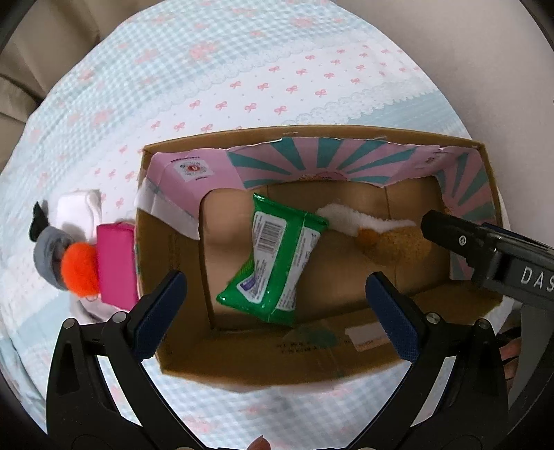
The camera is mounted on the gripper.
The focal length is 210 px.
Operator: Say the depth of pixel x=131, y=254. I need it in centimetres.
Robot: That's 19.1 centimetres.
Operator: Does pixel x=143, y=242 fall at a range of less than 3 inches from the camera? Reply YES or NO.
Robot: NO
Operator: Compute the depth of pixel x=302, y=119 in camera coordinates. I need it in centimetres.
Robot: Approximately 24.4 centimetres.
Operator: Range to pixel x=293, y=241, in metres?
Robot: Depth: 0.181 metres.
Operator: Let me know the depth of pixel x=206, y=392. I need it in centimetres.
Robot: Somewhere near 19.1 centimetres.
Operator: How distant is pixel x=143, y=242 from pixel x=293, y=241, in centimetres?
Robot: It's about 12.0 centimetres.
